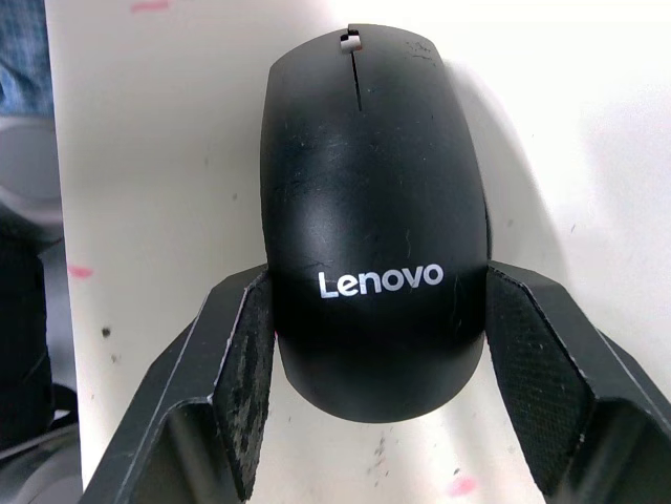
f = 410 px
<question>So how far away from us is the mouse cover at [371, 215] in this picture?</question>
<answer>Looks like 86 millimetres.</answer>
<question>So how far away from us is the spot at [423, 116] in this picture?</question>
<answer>Looks like 97 millimetres.</answer>
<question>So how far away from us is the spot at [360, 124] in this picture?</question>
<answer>Looks like 93 millimetres.</answer>
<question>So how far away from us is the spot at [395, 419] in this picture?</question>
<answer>Looks like 91 millimetres.</answer>
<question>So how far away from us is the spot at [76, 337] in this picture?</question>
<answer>Looks like 140 millimetres.</answer>
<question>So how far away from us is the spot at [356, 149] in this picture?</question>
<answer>Looks like 91 millimetres.</answer>
